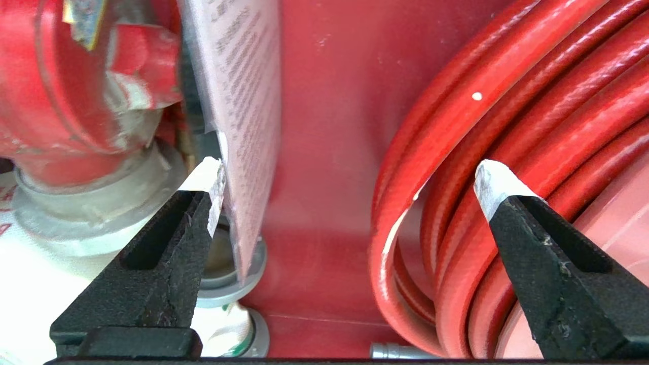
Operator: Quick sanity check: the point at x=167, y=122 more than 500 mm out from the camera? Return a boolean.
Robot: False
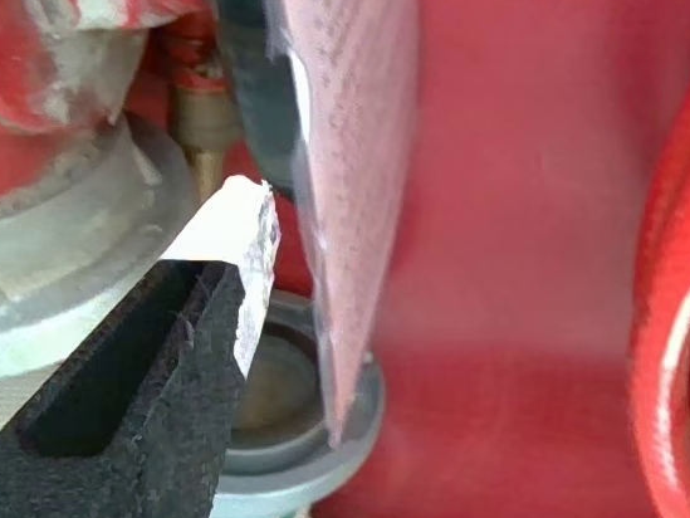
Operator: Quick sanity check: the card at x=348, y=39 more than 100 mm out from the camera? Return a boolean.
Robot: True
